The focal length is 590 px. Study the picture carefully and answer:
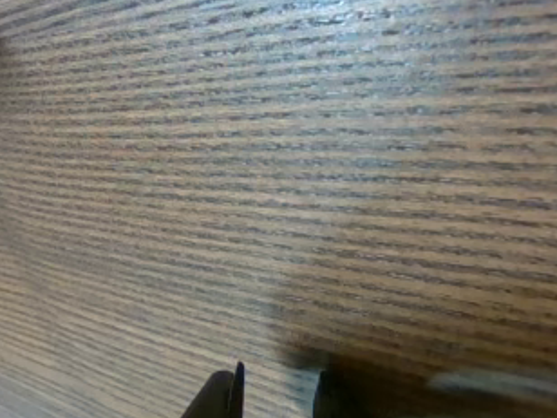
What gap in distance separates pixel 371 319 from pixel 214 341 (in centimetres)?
3.7

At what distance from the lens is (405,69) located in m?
0.07

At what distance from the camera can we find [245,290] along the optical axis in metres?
0.10

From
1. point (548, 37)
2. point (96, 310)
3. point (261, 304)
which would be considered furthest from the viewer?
point (96, 310)

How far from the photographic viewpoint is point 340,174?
7.7 cm

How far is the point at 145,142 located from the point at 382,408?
5.7 centimetres

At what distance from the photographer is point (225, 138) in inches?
3.40

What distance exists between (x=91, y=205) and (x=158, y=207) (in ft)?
0.06

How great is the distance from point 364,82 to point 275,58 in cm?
1.3

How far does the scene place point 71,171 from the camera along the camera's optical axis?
113mm

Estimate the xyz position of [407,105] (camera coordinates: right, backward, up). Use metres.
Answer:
(0.015, -0.067, 0.012)

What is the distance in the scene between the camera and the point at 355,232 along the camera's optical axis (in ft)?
0.26

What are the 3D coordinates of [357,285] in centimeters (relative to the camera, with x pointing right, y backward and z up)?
(1.1, -8.4, -1.1)

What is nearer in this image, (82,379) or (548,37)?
(548,37)

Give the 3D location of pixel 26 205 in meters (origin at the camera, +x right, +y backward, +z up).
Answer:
(-0.055, -0.129, 0.001)

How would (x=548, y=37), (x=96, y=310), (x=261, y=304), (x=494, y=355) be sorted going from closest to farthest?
1. (x=548, y=37)
2. (x=494, y=355)
3. (x=261, y=304)
4. (x=96, y=310)

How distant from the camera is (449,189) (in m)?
0.07

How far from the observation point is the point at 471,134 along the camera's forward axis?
65 millimetres

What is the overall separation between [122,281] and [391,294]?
61mm

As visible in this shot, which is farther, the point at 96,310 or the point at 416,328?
the point at 96,310

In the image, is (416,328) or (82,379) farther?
(82,379)

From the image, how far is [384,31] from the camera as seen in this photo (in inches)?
2.56

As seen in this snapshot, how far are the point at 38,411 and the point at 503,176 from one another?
163 mm
